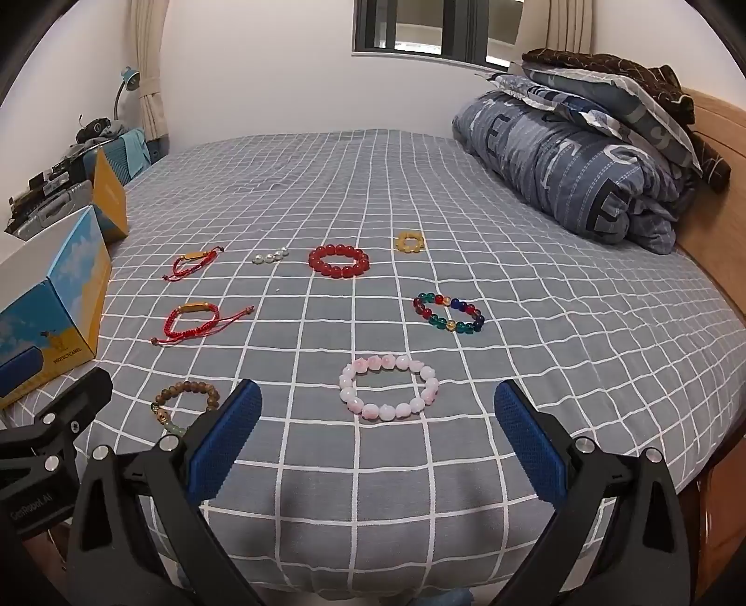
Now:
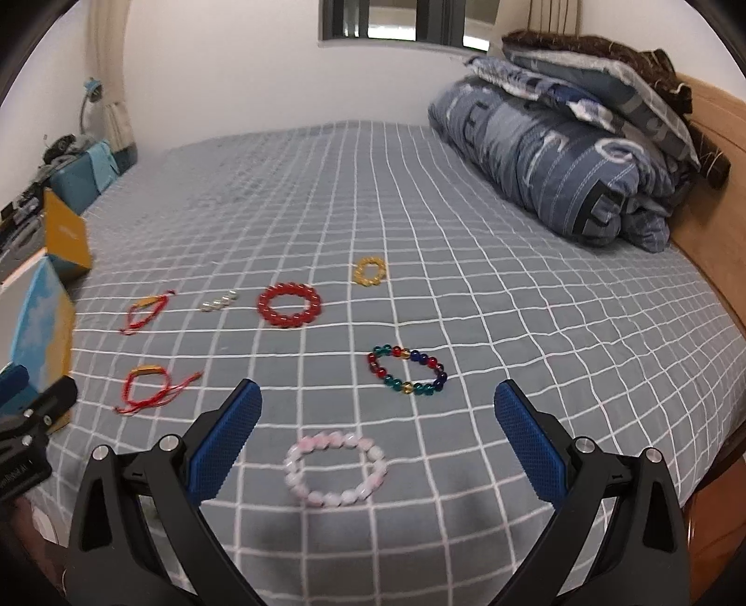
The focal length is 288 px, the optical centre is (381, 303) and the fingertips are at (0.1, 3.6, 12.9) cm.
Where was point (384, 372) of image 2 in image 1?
[429, 312]
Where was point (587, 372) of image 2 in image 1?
[603, 329]
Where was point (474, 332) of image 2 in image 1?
[504, 291]
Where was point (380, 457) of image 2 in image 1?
[432, 375]
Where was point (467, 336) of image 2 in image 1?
[498, 293]
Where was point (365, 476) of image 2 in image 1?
[417, 394]
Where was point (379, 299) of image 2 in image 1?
[420, 262]
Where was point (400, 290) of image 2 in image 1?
[438, 257]
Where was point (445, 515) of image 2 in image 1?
[494, 431]
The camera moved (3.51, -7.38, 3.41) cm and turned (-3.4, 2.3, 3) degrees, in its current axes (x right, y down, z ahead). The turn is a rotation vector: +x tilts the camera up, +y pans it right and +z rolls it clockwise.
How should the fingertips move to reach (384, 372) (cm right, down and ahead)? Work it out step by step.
In image 1: (429, 312)
Lens distortion: small
With the camera's turn undone = (429, 312) rotated by (3.4, -2.3, -3) degrees = (417, 293)
Parallax in y = 293 − 372 = -79 px
Pixels from centre = 293 − 303 = -10 px
Depth = (focal length × move down − pixels from centre × move ahead) ÷ parallax = (288 × (-7.38) − (-10) × 3.41) ÷ (-79) = (-2125.44 − (-34.1)) ÷ (-79) = -2091.34 ÷ (-79) = 26.5 cm
Right of the camera = (x − centre x) × depth ÷ focal length = (384 − 381) × 26.5 ÷ 288 = 0.3 cm
Down from the camera = (y − centre y) × depth ÷ focal length = (372 − 303) × 26.5 ÷ 288 = 6.3 cm
From the fingertips = (right, down, depth) − fingertips = (0.3, 6.3, 26.5) − (0.1, 3.6, 12.9) = (0.2, 2.7, 13.6) cm
If I closed now, would that point be between the fingertips? no
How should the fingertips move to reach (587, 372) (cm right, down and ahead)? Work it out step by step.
In image 1: (603, 329)
Lens distortion: too large to triangulate
Depth by eye ≈ 25.0 cm
Right of the camera ≈ 22.8 cm
Down from the camera ≈ 7.6 cm
From the fingertips = (right, down, depth) − fingertips = (22.8, 7.6, 25.0) − (0.1, 3.6, 12.9) = (22.7, 4.0, 12.1) cm
If I closed now, would that point be between the fingertips? no
